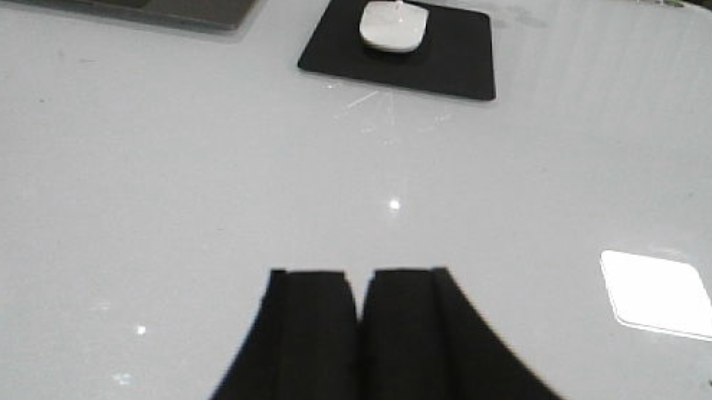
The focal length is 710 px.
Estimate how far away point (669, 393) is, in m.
0.33
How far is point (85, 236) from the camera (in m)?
0.38
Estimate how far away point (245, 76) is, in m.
0.56
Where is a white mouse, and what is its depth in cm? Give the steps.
Pixel: (391, 26)
Endpoints: (362, 19), (424, 32)
Apparent span = √((424 - 362)² + (32 - 19)²) = 63 px
Physical span ≈ 5.6 cm
Distance = focal length × physical span / apparent span = 710 × 5.6 / 63 = 63.1 cm
